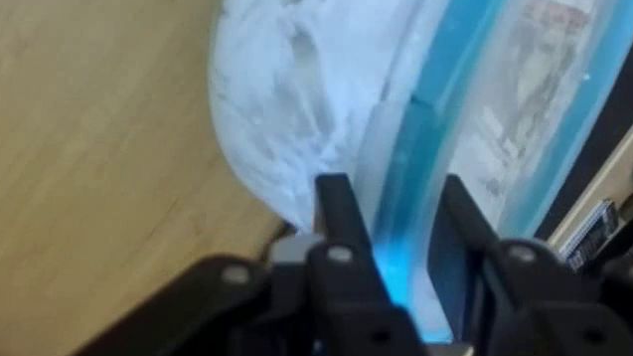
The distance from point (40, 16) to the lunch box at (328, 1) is 3.3 inches.
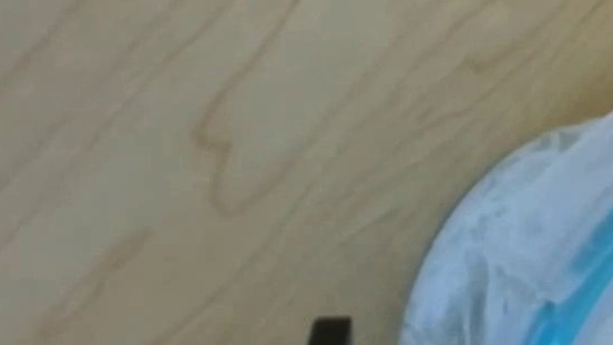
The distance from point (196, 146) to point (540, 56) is 4.4 inches.
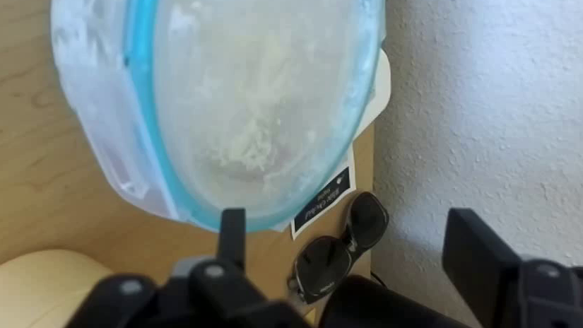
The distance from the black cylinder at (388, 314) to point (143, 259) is 11.0 inches.
